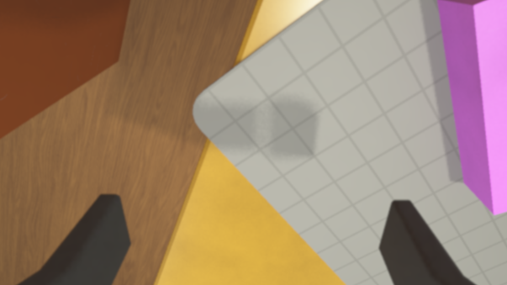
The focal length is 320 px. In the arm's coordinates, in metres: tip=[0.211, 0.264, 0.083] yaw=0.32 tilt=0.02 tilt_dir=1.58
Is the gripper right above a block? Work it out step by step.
Block: pixel (493, 89)
Where the gripper would land: (258, 140)
Offset right in the picture ≈ 0.088 m
Offset up in the picture ≈ 0.038 m
Picture right, in the arm's axes = (cos(yaw), sin(yaw)) = (cos(0.32), sin(0.32)) = (0.949, 0.315)
Picture up, in the arm's axes = (-sin(yaw), cos(yaw)) = (-0.315, 0.949)
Move = offset right * picture right + offset up * picture up = 0.088 * (0.949, 0.315) + 0.038 * (-0.315, 0.949) = (0.072, 0.064) m
Goal = tip + move = (0.211, 0.264) + (0.072, 0.064) = (0.283, 0.328) m
Length of the move = sqrt(0.072^2 + 0.064^2) = 0.096 m
Lined up (within 0.02 m)? 0.096 >= 0.02, so no
